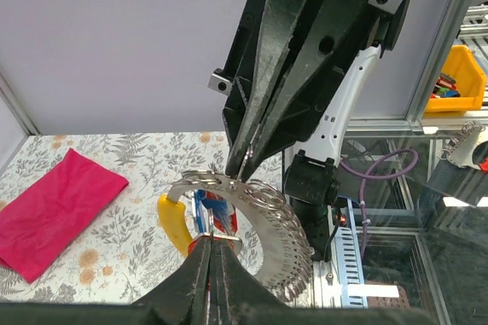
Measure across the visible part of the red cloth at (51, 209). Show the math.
Physical span ≈ 29.9 cm
Opposite edges: (0, 263), (97, 163)
Span in the image = sqrt((97 - 0)^2 + (263 - 163)^2) = 139 px
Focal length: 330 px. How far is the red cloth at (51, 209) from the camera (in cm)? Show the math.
Distance from the camera = focal length * physical span / span in the image = 330 * 29.9 / 139 = 71.0 cm
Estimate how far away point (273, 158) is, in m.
0.758
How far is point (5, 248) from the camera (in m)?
0.638
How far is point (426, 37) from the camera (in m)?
0.662
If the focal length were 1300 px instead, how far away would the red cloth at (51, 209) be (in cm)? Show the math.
Distance from the camera = focal length * physical span / span in the image = 1300 * 29.9 / 139 = 279.6 cm
